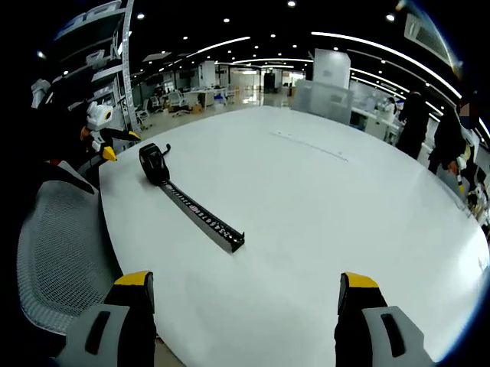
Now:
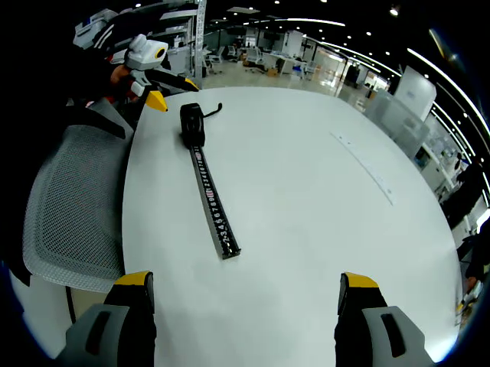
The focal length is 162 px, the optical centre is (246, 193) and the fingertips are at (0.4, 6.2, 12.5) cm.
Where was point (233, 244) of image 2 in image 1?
[235, 234]
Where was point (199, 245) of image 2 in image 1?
[204, 251]
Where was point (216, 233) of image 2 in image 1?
[216, 233]
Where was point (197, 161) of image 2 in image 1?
[170, 191]
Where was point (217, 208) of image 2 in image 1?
[206, 215]
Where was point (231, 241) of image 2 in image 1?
[232, 233]
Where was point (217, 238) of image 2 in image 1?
[219, 236]
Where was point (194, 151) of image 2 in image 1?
[164, 184]
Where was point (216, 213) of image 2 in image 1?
[207, 219]
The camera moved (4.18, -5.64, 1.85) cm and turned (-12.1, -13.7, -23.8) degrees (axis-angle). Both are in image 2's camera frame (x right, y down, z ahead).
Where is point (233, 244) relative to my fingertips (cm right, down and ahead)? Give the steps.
Same point in image 1: (235, 234)
Lens distortion: small
With the camera's turn undone = (235, 234) rotated by (12.1, 13.7, 23.8) degrees = (264, 200)
Shift in y = 200 − 244 = -44 px
Pixels from centre = 200 − 193 = 7 px
Depth = (focal length × move down − pixels from centre × move ahead) / shift = (162 × (-5.64) − 7 × 1.85) / (-44) = (-913.68 − 12.95) / (-44) = -926.63 / (-44) = 21.1 cm
Right of the camera ≈ -1.8 cm
Down from the camera ≈ 6.9 cm
From the fingertips = (right, down, depth) − fingertips = (-1.8, 6.9, 21.1) − (0.4, 6.2, 12.5) = (-2.2, 0.7, 8.6) cm
Would closing now pinch that exact spot? no
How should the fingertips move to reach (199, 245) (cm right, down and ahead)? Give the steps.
Same point in image 1: (204, 251)
Lens distortion: small
With the camera's turn undone = (204, 251) rotated by (12.1, 13.7, 23.8) degrees = (232, 202)
Shift in y = 202 − 245 = -43 px
Pixels from centre = 202 − 193 = 9 px
Depth = (focal length × move down − pixels from centre × move ahead) / shift = (162 × (-5.64) − 9 × 1.85) / (-43) = (-913.68 − 16.65) / (-43) = -930.33 / (-43) = 21.6 cm
Right of the camera ≈ -6.8 cm
Down from the camera ≈ 7.4 cm
From the fingertips = (right, down, depth) − fingertips = (-6.8, 7.4, 21.6) − (0.4, 6.2, 12.5) = (-7.2, 1.2, 9.1) cm
Would closing now pinch that exact spot? no
